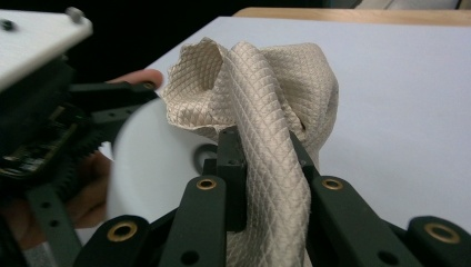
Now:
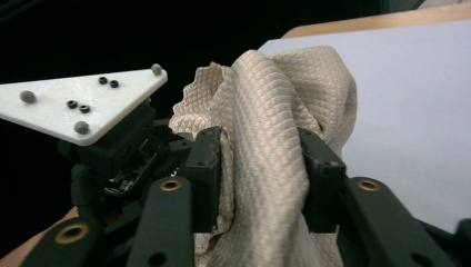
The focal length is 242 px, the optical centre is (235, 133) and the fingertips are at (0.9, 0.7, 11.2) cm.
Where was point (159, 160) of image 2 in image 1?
[79, 134]
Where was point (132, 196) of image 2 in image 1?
[42, 178]
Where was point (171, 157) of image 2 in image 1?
[95, 130]
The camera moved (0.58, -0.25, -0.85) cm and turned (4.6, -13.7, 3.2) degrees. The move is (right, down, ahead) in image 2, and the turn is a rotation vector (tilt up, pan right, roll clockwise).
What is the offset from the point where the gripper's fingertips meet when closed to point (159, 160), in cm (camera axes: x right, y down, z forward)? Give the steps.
Same point in image 1: (79, 134)
Lens distortion: small
Corrected for the turn = (79, 134) rotated by (-4.6, 13.7, -3.2) degrees = (151, 159)
Shift in x = 151 - 159 = -8 px, too small to triangulate
Estimated depth: about 16.2 cm
Right of the camera = (x - centre x) * depth / focal length = (159 - 235) * 16.2 / 242 = -5.1 cm
Down from the camera = (y - centre y) * depth / focal length = (160 - 133) * 16.2 / 242 = 1.8 cm
From the fingertips = (right, down, depth) - fingertips = (-5.1, 1.8, 16.2) - (0.9, 0.7, 11.2) = (-6.0, 1.1, 5.0) cm
If I closed now, would that point be between the fingertips? no
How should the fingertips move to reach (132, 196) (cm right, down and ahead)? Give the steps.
Same point in image 1: (42, 178)
Lens distortion: small
Corrected for the turn = (42, 178) rotated by (-4.6, 13.7, -3.2) degrees = (123, 199)
Shift in x = 123 - 132 = -9 px, too small to triangulate
Estimated depth: about 14.7 cm
Right of the camera = (x - centre x) * depth / focal length = (132 - 235) * 14.7 / 242 = -6.3 cm
Down from the camera = (y - centre y) * depth / focal length = (196 - 133) * 14.7 / 242 = 3.8 cm
From the fingertips = (right, down, depth) - fingertips = (-6.3, 3.8, 14.7) - (0.9, 0.7, 11.2) = (-7.2, 3.1, 3.5) cm
If I closed now, would that point be between the fingertips? no
